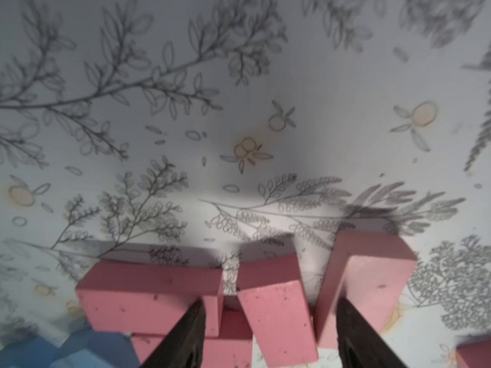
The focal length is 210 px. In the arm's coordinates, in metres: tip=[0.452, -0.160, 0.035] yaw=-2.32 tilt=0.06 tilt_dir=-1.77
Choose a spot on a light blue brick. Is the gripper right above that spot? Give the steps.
Light blue brick: pixel (93, 355)
Where the gripper would land: (268, 307)
Gap right in the picture: about -0.093 m
Gap up in the picture: about -0.036 m
Picture right, in the arm's axes = (cos(yaw), sin(yaw)) = (cos(-2.32), sin(-2.32)) = (-0.681, -0.732)
Picture up, in the arm's axes = (-sin(yaw), cos(yaw)) = (0.732, -0.681)
Move = gap right * picture right + gap up * picture up = -0.093 * (-0.681, -0.732) + (-0.036) * (0.732, -0.681) = (0.037, 0.093) m
Target = tip + move = (0.452, -0.160) + (0.037, 0.093) = (0.489, -0.067) m
Length of the move = sqrt(0.037^2 + 0.093^2) = 0.100 m
Lined up (within 0.02 m)? 0.100 >= 0.02, so no
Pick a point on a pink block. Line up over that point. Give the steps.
Pink block: pixel (270, 284)
Where the gripper would land: (268, 307)
Gap right in the picture: about 0.001 m
Gap up in the picture: about 0.012 m
Picture right, in the arm's axes = (cos(yaw), sin(yaw)) = (cos(-2.32), sin(-2.32)) = (-0.681, -0.732)
Picture up, in the arm's axes = (-sin(yaw), cos(yaw)) = (0.732, -0.681)
Move = gap right * picture right + gap up * picture up = 0.001 * (-0.681, -0.732) + 0.012 * (0.732, -0.681) = (0.008, -0.009) m
Target = tip + move = (0.452, -0.160) + (0.008, -0.009) = (0.460, -0.169) m
Length of the move = sqrt(0.008^2 + (-0.009)^2) = 0.012 m
Lined up before the move (within 0.02 m)? 0.012 < 0.02, so yes
